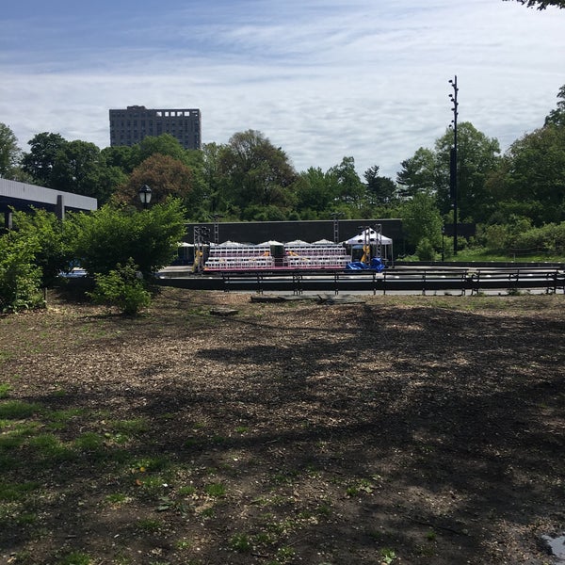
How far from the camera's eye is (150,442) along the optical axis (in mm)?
5516

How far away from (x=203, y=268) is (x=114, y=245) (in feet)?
54.7

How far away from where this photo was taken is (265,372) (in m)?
8.38

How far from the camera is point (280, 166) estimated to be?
7825 centimetres

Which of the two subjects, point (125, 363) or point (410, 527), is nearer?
point (410, 527)

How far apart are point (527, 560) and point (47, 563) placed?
9.39 ft

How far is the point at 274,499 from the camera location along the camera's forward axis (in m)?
4.36

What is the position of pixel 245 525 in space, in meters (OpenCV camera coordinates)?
(-0.24, 1.60, 3.99)

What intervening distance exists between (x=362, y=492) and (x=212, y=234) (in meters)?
51.8

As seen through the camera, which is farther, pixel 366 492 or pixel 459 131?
pixel 459 131

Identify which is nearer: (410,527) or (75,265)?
(410,527)

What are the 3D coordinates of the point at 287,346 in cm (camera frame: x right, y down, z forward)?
(9, 110, 1052)

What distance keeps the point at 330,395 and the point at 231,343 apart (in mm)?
3910

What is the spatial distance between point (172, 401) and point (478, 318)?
29.5 feet

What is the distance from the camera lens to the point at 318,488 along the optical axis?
15.0ft

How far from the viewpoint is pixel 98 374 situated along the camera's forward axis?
26.8 feet

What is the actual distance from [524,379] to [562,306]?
930cm

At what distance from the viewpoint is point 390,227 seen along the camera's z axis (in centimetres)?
5538

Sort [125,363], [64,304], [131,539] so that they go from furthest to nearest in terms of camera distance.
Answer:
[64,304]
[125,363]
[131,539]

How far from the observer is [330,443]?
5.54m

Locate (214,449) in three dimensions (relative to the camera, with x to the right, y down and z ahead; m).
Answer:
(-0.60, 1.47, 5.34)

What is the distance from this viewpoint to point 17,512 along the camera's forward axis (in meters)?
4.10

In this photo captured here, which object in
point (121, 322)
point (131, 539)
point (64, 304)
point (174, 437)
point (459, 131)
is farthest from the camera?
point (459, 131)
